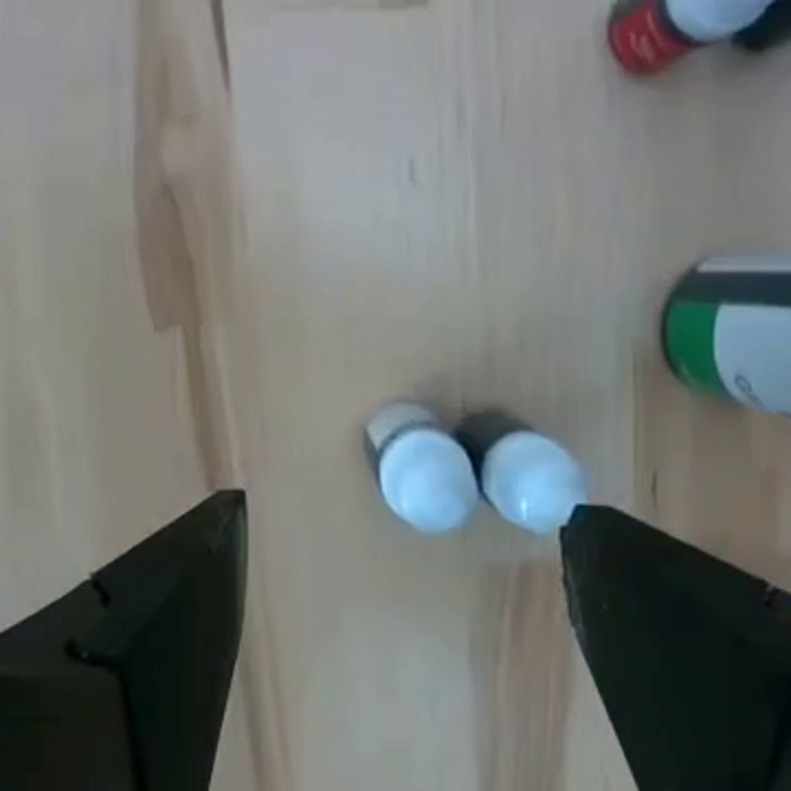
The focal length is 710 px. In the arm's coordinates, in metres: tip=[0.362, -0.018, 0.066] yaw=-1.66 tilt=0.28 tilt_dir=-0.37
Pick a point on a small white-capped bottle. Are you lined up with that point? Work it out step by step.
Small white-capped bottle: pixel (422, 469)
Spot straight below the gripper: (390, 490)
Offset right in the image ≈ 0.007 m
Offset up in the image ≈ 0.004 m
Image right, in the arm's axes = (cos(yaw), sin(yaw)) = (cos(-1.66), sin(-1.66)) = (-0.089, -0.996)
Image up, in the arm's axes = (-sin(yaw), cos(yaw)) = (0.996, -0.089)
Move = offset right · image right + offset up · image up = 0.007 · (-0.089, -0.996) + 0.004 · (0.996, -0.089) = (0.003, -0.007) m
New position = tip + move = (0.362, -0.018) + (0.003, -0.007) = (0.365, -0.025) m
Length of the move = √(0.003² + (-0.007)²) = 0.008 m
Lined up (within 0.02 m)? 0.008 < 0.02, so yes
